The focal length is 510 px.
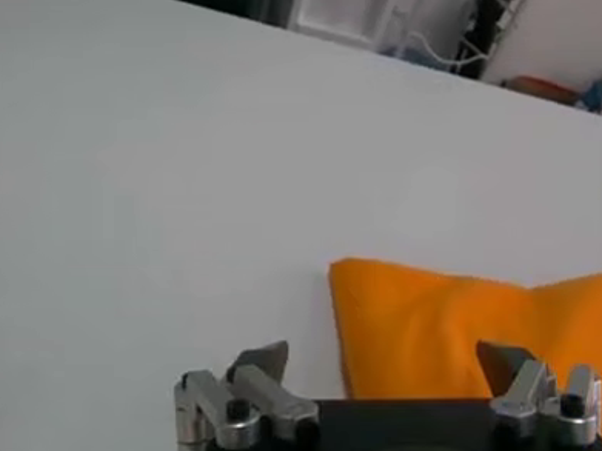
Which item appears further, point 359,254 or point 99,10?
point 99,10

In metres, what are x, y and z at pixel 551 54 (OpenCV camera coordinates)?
(1.091, -0.744, 2.081)

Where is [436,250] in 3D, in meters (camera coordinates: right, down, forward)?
(0.096, 0.017, 0.347)

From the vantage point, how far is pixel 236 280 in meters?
0.280

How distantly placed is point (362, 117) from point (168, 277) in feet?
0.827

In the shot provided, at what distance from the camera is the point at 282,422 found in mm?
159

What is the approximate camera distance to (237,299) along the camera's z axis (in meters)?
0.271

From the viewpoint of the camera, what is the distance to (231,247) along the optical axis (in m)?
0.296

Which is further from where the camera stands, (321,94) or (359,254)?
(321,94)

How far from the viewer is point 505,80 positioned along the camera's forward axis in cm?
214.5

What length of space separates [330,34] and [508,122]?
107.3 centimetres

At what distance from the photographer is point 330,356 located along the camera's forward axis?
26.0cm

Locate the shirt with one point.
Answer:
[561, 345]

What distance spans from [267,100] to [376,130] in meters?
0.098

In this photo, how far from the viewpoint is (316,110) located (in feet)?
1.438

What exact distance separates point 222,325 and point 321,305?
0.056 meters

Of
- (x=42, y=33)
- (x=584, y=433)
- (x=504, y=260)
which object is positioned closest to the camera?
(x=584, y=433)

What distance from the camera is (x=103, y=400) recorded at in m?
0.216
